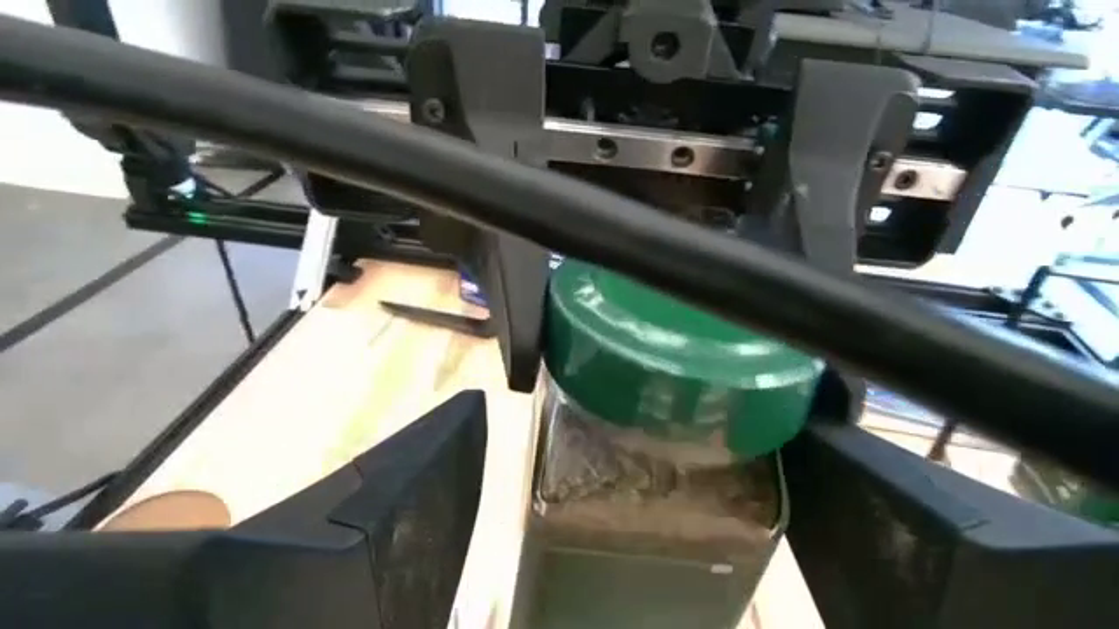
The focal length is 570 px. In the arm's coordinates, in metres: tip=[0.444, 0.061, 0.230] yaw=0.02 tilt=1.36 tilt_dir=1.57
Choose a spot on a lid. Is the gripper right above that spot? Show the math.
Lid: pixel (670, 373)
Spot straight below the gripper: below the image
Gap right in the image ~ 0.001 m
Gap up in the image ~ -0.024 m (measured in the arm's xy plane; from this camera angle, the point appears above the landing spot)
Image right, in the arm's axes = (cos(yaw), sin(yaw)) = (cos(0.02), sin(0.02)) = (1.000, 0.020)
Image up, in the arm's axes = (-sin(yaw), cos(yaw)) = (-0.020, 1.000)
Move = gap right * image right + gap up * image up = 0.001 * (1.000, 0.020) + (-0.024) * (-0.020, 1.000) = (0.001, -0.024) m
Goal = tip + move = (0.444, 0.061) + (0.001, -0.024) = (0.445, 0.037) m
Length of the move = sqrt(0.001**2 + (-0.024)**2) = 0.024 m
Lined up (within 0.02 m)? 0.024 >= 0.02, so no
